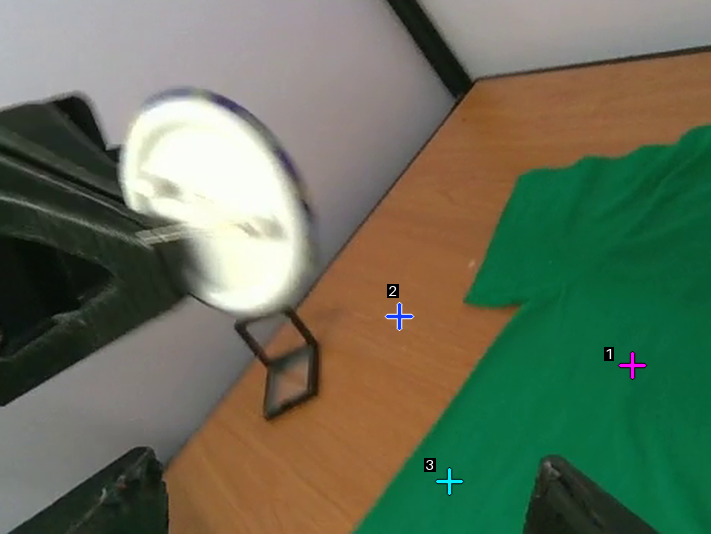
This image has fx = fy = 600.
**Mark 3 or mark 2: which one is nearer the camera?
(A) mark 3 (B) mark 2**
(A)

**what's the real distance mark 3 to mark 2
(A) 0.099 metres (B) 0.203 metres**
(B)

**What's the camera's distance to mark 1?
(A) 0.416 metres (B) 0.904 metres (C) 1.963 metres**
(A)

